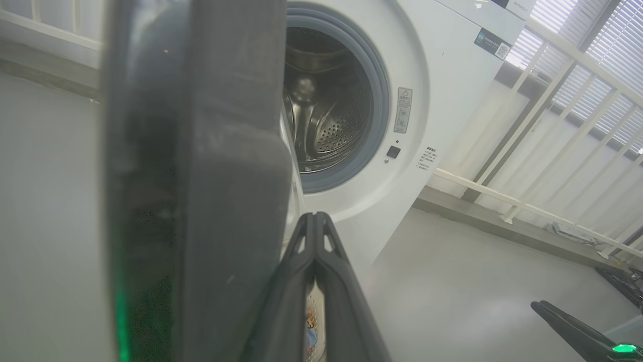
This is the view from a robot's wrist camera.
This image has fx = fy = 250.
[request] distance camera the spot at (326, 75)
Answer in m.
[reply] 0.444
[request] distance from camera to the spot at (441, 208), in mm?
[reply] 1454
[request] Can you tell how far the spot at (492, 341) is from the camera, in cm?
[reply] 78.1
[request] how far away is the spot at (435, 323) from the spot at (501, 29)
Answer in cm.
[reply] 79.0
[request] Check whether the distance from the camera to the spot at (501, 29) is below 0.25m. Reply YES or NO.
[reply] NO
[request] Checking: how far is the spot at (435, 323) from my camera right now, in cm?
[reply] 76.1
